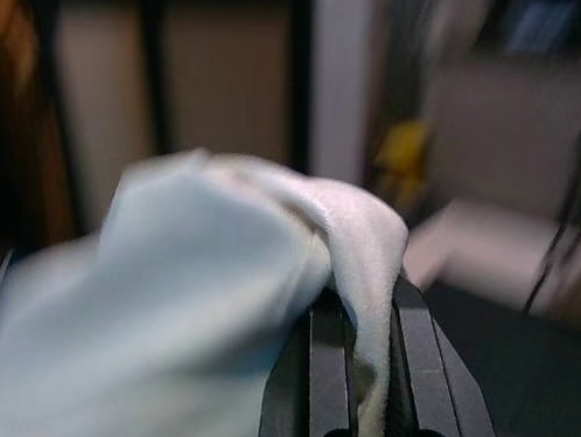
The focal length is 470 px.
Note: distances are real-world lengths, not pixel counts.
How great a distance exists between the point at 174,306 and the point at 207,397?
0.77 inches

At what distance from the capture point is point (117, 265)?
0.109 meters

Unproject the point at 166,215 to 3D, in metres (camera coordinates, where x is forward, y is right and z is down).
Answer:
(0.100, -0.026, -0.001)

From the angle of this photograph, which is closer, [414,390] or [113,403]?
[414,390]

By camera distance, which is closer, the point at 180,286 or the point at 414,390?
the point at 414,390

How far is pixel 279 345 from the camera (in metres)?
0.087

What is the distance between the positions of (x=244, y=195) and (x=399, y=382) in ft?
0.144

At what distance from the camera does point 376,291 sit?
0.080 metres

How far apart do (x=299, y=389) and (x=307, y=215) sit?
3.1cm

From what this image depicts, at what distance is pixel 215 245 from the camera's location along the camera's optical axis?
9.4cm

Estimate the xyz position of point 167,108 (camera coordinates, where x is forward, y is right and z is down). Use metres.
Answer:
(0.852, -0.222, -0.199)

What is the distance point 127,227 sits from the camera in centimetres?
10.8

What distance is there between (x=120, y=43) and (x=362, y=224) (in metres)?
0.836

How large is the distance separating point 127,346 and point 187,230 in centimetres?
2.7

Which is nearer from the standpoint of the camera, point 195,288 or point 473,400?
point 473,400

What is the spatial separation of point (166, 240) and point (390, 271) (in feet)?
0.156

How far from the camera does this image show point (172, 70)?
0.846 metres

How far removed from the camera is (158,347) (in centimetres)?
9.3

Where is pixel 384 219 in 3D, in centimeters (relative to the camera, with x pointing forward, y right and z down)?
(9.1, 1.8, 0.0)

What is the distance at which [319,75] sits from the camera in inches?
41.00

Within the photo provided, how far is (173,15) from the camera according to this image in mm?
834
